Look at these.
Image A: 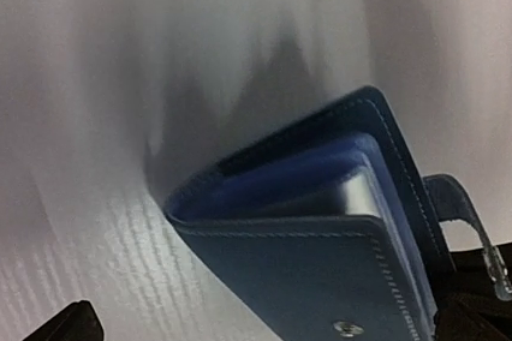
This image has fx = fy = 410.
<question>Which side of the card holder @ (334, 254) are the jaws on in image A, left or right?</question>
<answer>left</answer>
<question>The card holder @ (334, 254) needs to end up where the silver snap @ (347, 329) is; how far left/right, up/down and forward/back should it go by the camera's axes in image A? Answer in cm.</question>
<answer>right 1.0, then down 3.7, then forward 2.4</answer>
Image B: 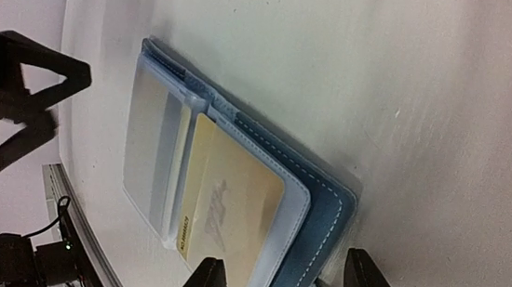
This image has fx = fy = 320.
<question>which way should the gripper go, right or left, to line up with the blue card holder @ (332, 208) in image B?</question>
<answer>right</answer>
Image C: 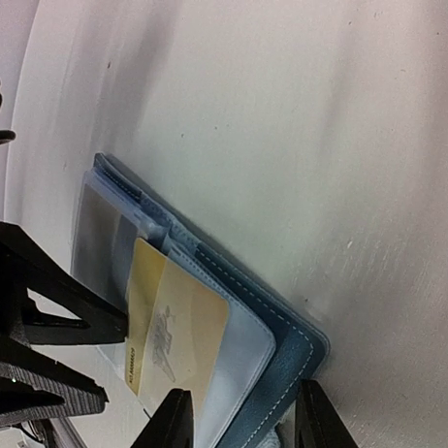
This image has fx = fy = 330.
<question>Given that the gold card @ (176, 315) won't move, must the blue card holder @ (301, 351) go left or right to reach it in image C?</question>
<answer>left</answer>
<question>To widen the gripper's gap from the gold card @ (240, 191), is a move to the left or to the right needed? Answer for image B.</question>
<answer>right</answer>
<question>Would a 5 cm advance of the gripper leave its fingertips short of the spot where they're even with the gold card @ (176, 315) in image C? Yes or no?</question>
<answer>No.</answer>
